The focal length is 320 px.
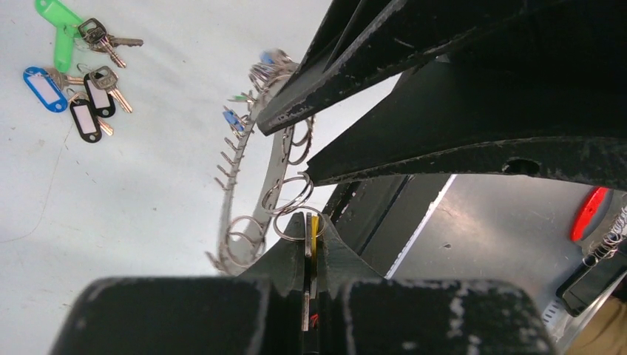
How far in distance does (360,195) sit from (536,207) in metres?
0.311

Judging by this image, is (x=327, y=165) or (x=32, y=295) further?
(x=32, y=295)

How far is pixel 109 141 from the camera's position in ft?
1.190

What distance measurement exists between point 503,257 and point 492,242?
0.136 feet

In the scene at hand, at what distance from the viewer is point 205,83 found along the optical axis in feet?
1.207

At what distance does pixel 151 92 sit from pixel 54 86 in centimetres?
9.5

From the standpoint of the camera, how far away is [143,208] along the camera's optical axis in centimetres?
39.1

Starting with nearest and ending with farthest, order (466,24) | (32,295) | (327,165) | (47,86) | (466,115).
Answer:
(466,24), (466,115), (327,165), (47,86), (32,295)

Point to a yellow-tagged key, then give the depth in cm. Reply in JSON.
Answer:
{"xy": [314, 229], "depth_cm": 11.5}

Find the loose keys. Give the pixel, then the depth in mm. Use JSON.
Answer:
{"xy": [105, 78], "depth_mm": 342}

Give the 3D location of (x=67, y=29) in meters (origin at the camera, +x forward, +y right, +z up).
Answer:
(0.321, -0.253, 0.152)

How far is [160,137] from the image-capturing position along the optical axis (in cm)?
37.3

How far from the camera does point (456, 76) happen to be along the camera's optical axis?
0.114 meters

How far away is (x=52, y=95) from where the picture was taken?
1.104 ft

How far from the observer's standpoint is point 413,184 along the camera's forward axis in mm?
456

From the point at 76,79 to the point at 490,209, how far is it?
1.901 feet

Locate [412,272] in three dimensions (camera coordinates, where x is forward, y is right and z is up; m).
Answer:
(0.502, 0.154, -0.149)

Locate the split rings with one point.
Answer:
(288, 195)

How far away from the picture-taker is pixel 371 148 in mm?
117

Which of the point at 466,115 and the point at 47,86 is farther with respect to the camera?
the point at 47,86
